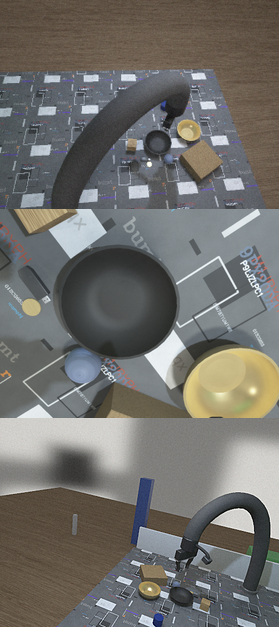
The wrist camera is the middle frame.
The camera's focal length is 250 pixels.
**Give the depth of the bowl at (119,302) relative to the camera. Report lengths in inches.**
10.7 in

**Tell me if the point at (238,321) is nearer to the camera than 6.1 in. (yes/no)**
no

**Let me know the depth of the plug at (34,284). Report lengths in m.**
0.259 m

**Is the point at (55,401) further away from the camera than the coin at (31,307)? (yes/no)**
yes

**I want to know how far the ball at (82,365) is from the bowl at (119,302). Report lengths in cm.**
7.9 cm

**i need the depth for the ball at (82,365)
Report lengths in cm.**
26.0 cm

